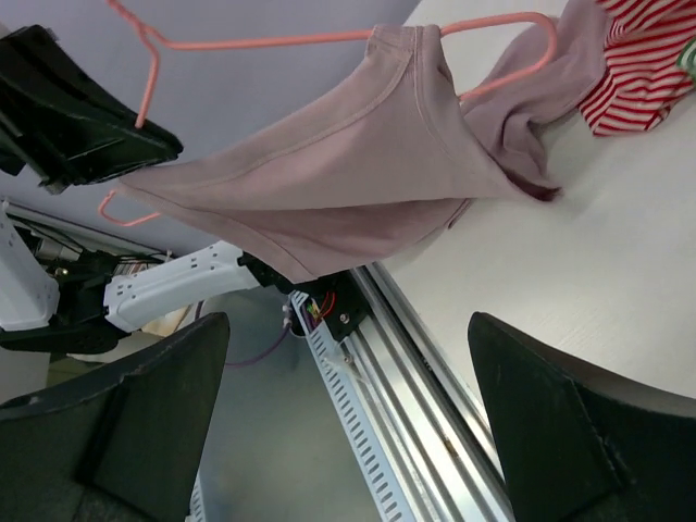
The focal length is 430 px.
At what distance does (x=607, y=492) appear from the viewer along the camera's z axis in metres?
0.070

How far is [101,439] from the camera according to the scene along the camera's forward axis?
7.4cm

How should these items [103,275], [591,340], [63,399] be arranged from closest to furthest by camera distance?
[63,399] < [591,340] < [103,275]

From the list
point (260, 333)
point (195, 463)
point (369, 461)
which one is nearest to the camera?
point (195, 463)

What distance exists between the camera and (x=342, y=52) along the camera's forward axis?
2.421 feet

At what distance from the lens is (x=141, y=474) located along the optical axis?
0.088 m

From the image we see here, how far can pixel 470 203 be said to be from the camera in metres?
0.497

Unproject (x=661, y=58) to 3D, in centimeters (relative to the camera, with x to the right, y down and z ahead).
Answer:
(25.9, -17.4, 35.3)

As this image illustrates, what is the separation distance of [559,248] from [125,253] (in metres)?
0.754

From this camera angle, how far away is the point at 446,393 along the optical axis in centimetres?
44.9

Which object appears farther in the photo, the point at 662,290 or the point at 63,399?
the point at 662,290

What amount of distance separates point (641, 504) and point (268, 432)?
2.060ft

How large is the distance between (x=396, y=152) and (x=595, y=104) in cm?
23.2

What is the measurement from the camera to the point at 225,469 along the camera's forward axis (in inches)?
26.68

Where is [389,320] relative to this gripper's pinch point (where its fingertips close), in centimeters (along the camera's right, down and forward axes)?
(4.9, 4.9, 38.6)

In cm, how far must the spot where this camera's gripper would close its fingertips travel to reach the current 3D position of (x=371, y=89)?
20.3

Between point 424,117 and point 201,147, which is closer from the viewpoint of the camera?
point 424,117

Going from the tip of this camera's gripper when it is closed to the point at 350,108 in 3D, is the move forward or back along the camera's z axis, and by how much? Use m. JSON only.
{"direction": "forward", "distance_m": 0.152}

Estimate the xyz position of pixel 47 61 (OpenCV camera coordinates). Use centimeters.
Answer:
(-20.8, -13.9, 28.7)

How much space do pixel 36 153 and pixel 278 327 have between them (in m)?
0.443

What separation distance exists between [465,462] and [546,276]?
19.6 centimetres

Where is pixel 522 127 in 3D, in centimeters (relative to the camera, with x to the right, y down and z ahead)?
(18.0, -14.6, 44.8)

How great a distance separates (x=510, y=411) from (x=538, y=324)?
0.320 metres

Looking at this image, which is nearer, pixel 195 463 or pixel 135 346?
pixel 195 463

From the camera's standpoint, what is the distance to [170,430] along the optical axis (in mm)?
101

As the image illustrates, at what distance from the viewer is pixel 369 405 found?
514mm

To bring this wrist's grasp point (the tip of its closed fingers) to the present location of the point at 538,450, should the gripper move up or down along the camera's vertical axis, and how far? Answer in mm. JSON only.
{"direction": "down", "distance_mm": 22}
